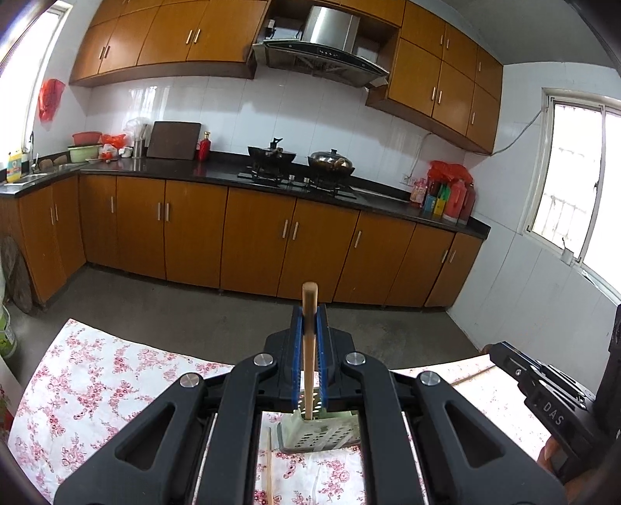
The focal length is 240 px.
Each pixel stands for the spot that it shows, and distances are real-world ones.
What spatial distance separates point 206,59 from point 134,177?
80.3cm

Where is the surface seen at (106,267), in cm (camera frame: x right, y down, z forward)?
(-147.6, 11.3, 127.6)

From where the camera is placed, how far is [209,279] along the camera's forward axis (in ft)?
4.48

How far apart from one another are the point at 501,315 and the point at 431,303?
604 mm

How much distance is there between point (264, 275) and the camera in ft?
4.60

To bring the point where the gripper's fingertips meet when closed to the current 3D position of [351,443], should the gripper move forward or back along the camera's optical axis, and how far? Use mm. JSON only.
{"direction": "forward", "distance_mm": 132}

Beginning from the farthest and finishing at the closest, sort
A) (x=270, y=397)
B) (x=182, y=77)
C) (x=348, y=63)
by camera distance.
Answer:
1. (x=182, y=77)
2. (x=348, y=63)
3. (x=270, y=397)

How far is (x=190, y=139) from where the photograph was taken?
1.41 metres

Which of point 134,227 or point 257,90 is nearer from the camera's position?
point 134,227

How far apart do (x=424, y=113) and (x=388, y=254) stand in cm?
99.4

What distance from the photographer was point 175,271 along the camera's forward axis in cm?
130.8

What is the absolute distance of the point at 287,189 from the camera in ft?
3.98

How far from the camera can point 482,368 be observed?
45.6cm

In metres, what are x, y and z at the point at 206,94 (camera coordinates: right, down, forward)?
(-0.746, -1.138, 1.342)

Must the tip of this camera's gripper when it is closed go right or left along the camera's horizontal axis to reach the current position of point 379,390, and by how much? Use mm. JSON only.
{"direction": "right", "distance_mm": 21}

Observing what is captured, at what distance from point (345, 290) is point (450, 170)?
1.31 m

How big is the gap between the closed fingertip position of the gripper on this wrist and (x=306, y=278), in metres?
1.33

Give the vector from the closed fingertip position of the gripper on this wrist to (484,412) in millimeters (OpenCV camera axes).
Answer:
(376, 308, 189)

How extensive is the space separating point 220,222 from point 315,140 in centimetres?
91.8

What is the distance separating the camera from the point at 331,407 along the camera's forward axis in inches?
2.64

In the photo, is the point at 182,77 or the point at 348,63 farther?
the point at 182,77

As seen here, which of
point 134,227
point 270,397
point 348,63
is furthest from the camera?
point 134,227

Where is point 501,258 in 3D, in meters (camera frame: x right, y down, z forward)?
(1.416, 0.048, 1.348)

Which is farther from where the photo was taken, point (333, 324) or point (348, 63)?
point (333, 324)

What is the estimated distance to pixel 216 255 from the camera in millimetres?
1300

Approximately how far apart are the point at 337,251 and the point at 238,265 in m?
0.58

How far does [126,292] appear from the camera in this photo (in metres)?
1.16
